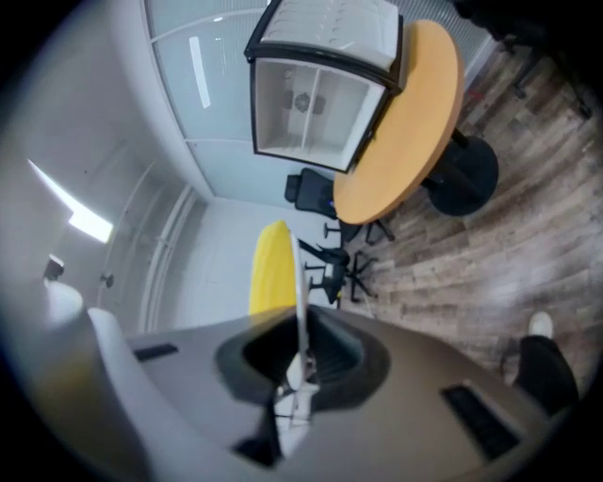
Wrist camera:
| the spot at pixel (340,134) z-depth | 2 feet |
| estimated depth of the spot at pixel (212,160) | 5 feet |
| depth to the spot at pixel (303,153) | 2 feet |
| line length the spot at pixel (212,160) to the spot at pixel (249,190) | 2 feet |
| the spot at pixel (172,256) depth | 6 feet |
